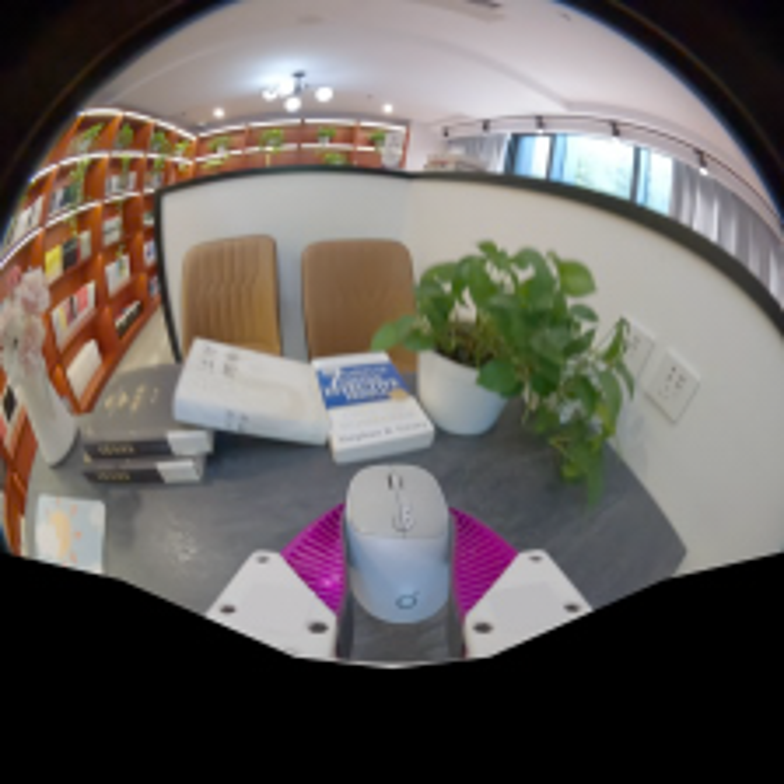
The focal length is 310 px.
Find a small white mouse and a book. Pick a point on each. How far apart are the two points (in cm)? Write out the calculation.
Small white mouse: pixel (397, 523), depth ≈ 12.3 cm
Book: pixel (372, 411), depth ≈ 43.9 cm
Difference across the image ≈ 4.1 cm
Depth difference = 43.9 - 12.3 = 31.6 cm
Distance = √(difference across the image² + depth difference²) = √(4.1² + 31.6²) = 31.9 cm
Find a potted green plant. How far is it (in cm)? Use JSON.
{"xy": [495, 320], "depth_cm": 29.0}
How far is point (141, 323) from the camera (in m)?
2.256
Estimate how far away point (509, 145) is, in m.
2.450
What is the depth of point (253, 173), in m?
0.892
